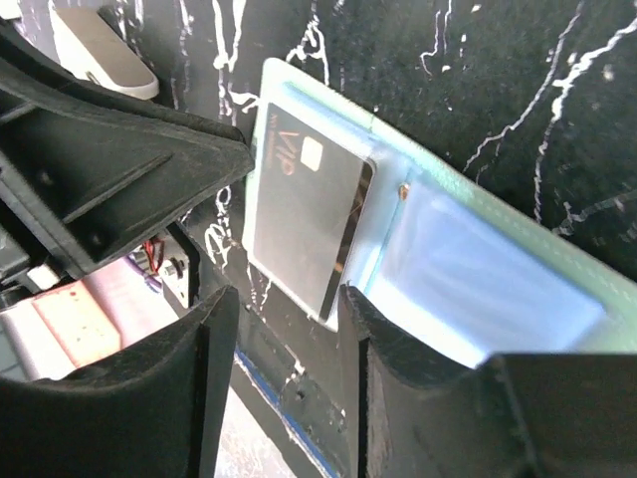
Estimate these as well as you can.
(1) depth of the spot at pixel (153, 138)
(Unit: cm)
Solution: About 17.2 cm.
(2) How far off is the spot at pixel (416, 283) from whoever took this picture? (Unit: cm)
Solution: About 15.2 cm.
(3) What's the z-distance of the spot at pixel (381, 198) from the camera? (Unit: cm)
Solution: About 14.9 cm.
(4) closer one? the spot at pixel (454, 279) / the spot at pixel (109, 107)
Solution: The spot at pixel (454, 279).
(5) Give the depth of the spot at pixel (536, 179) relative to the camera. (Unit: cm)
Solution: About 11.8 cm.
